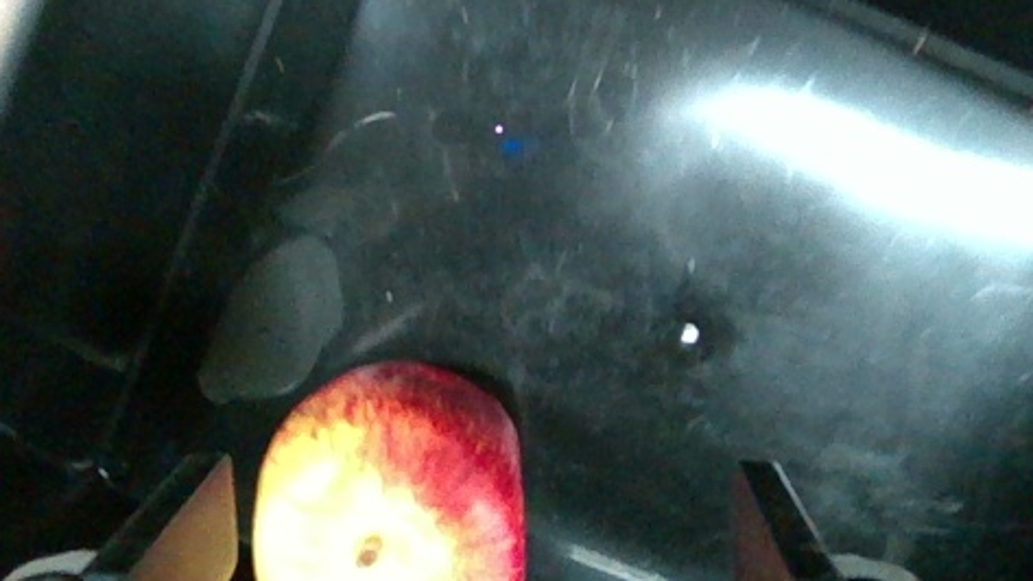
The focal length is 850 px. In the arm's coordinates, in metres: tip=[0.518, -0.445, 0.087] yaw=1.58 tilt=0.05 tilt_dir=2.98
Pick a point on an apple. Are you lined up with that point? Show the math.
Apple: at (392, 518)
Going straight down, the gripper lands at: (491, 446)
Error right in the picture ≈ -0.022 m
Error up in the picture ≈ -0.010 m
Picture right, in the arm's axes = (cos(yaw), sin(yaw)) = (cos(1.58), sin(1.58)) = (-0.009, 1.000)
Picture up, in the arm's axes = (-sin(yaw), cos(yaw)) = (-1.000, -0.009)
Move = error right × picture right + error up × picture up = -0.022 × (-0.009, 1.000) + (-0.010) × (-1.000, -0.009) = (0.010, -0.022) m
New position = tip + move = (0.518, -0.445) + (0.010, -0.022) = (0.528, -0.467) m
Length of the move = √(0.010² + (-0.022)²) = 0.024 m
Lined up (within 0.02 m)? 0.024 ≥ 0.02, so no
